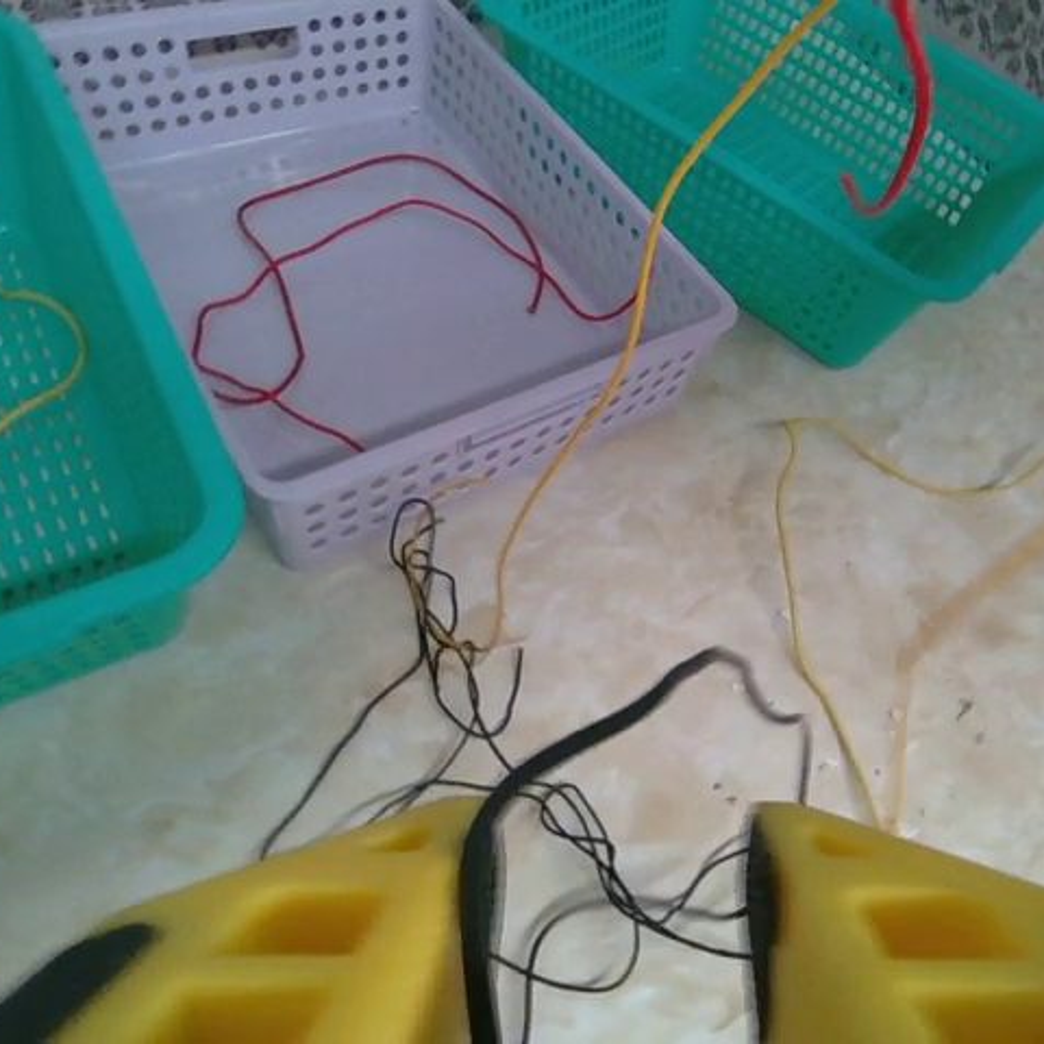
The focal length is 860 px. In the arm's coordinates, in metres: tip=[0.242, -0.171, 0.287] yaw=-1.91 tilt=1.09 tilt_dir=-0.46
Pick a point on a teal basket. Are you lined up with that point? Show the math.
Teal basket: at (90, 516)
Going straight down, the gripper lands at: (450, 1042)
Gap right in the picture ≈ -0.188 m
Gap up in the picture ≈ 0.203 m
Picture right, in the arm's axes = (cos(yaw), sin(yaw)) = (cos(-1.91), sin(-1.91)) = (-0.333, -0.943)
Picture up, in the arm's axes = (-sin(yaw), cos(yaw)) = (0.943, -0.333)
Move = gap right × picture right + gap up × picture up = -0.188 × (-0.333, -0.943) + 0.203 × (0.943, -0.333) = (0.254, 0.110) m
Goal = tip + move = (0.242, -0.171) + (0.254, 0.110) = (0.496, -0.061) m
Distance to move = √(0.254² + 0.110²) = 0.277 m
Lined up (within 0.02 m)? 0.277 ≥ 0.02, so no
